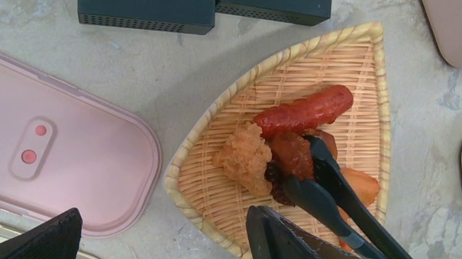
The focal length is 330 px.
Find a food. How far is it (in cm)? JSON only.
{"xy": [311, 112], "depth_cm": 26.4}
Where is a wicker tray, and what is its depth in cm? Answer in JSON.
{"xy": [340, 57], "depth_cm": 27.6}
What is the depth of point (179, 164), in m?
0.209
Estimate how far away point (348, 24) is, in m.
0.307
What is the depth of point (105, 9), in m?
0.227
